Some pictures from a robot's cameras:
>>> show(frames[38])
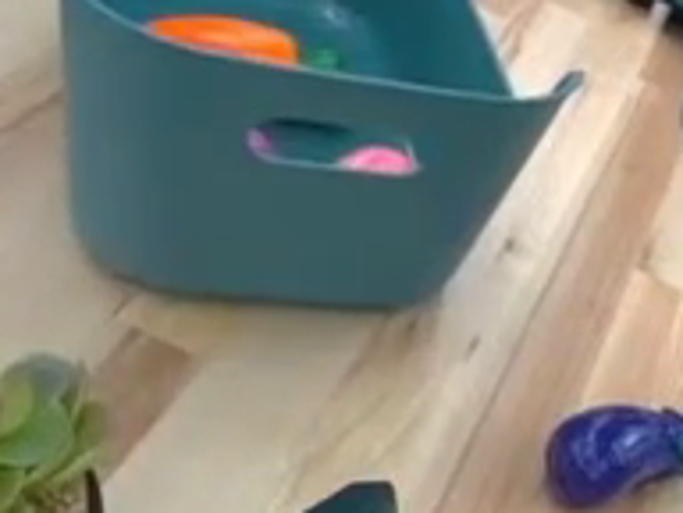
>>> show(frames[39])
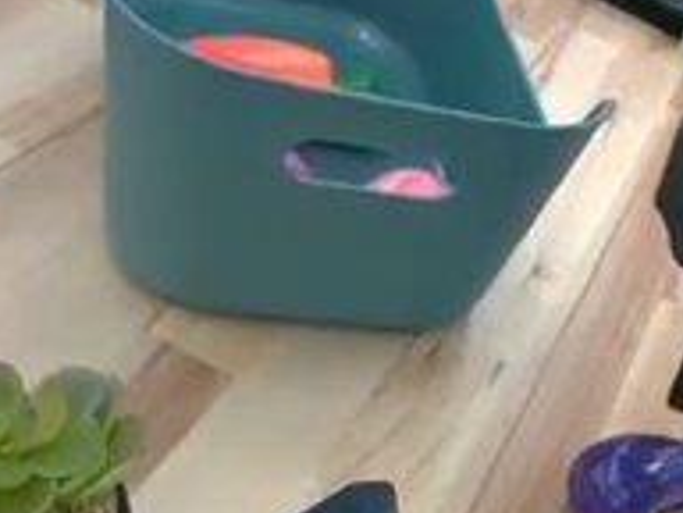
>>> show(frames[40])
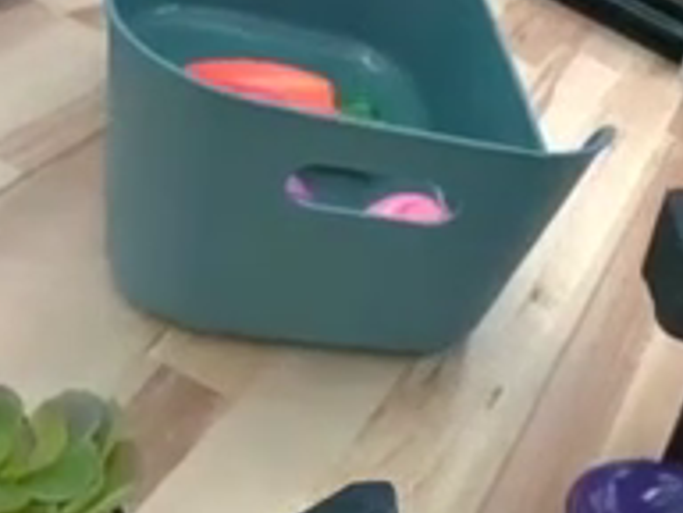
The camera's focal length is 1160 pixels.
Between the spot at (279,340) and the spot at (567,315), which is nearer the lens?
the spot at (279,340)

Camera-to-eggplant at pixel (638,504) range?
16.2 inches

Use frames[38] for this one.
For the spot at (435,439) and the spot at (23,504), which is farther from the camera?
the spot at (435,439)

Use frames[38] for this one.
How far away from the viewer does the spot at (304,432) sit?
16.8 inches

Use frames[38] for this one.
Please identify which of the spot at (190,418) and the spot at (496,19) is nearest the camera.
the spot at (190,418)

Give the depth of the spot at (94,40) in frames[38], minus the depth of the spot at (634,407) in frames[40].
-4.3 inches

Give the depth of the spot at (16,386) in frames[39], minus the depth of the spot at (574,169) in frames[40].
-4.1 inches

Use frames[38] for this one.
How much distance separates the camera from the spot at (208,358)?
17.5 inches

